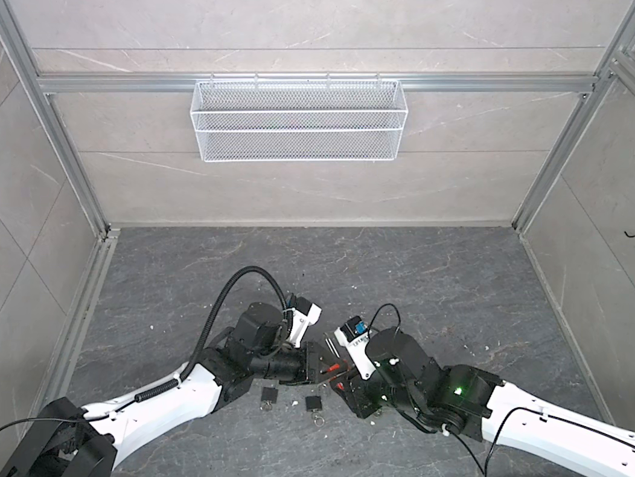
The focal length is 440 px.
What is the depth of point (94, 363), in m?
0.97
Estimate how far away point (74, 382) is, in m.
0.94
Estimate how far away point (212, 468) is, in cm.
83.1
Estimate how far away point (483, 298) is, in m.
1.08
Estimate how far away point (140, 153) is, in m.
1.09
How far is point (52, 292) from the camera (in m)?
1.03
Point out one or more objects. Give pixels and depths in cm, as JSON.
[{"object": "white wire mesh basket", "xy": [235, 127], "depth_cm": 102.3}]
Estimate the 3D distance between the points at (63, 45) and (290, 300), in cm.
69.6
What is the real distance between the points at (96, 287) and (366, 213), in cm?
74.8
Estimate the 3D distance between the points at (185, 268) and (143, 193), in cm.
24.0
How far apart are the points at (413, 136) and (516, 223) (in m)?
0.45
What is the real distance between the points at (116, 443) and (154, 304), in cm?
63.6
